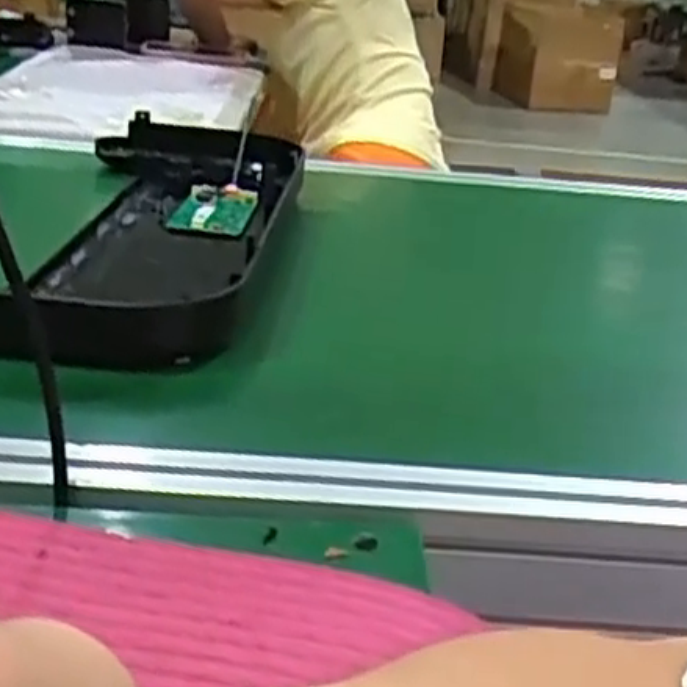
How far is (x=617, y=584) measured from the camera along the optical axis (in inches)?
19.92

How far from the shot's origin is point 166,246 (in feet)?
2.639

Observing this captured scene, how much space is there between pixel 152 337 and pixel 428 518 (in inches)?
8.09

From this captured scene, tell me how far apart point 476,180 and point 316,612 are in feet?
2.365

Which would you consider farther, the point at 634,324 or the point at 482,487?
the point at 634,324

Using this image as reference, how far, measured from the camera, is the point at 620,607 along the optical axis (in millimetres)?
511

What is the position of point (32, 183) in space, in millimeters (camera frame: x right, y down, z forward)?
(-315, -162, 1052)

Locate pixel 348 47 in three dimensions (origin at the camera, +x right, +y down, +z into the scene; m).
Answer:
(0.007, -0.450, 1.577)

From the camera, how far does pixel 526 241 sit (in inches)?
46.02

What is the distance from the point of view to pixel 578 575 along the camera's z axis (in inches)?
19.81

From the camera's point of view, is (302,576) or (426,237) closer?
(302,576)

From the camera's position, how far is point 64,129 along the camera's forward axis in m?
1.106

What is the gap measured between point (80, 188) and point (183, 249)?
0.814ft

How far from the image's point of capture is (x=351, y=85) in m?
1.431

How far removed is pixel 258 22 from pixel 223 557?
1.320 m

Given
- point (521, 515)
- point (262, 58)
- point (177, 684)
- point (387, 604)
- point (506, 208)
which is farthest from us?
point (262, 58)

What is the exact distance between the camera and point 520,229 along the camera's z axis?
114.6 centimetres

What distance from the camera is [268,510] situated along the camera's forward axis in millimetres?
477

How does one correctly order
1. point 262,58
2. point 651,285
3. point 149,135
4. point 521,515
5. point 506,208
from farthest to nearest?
point 262,58
point 651,285
point 506,208
point 149,135
point 521,515

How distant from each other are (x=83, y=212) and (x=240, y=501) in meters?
0.630

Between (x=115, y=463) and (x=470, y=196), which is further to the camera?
(x=470, y=196)

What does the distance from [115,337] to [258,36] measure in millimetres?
1142

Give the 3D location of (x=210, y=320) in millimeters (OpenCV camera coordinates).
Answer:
(-79, -14, 618)
